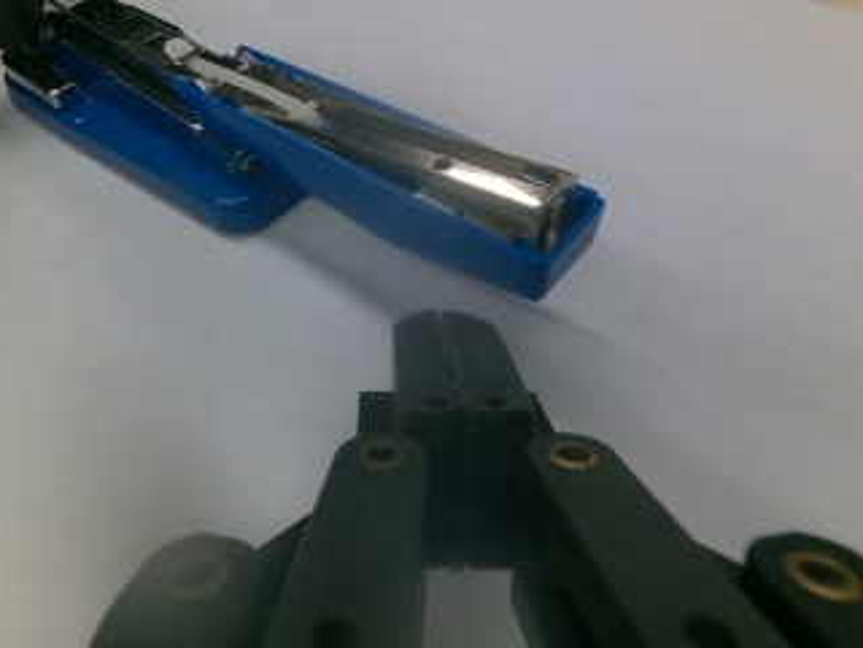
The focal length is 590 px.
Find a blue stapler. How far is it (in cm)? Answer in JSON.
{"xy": [230, 130], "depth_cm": 15.3}
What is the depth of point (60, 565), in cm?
11.2
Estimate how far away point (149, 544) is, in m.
0.113
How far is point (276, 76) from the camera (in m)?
0.154
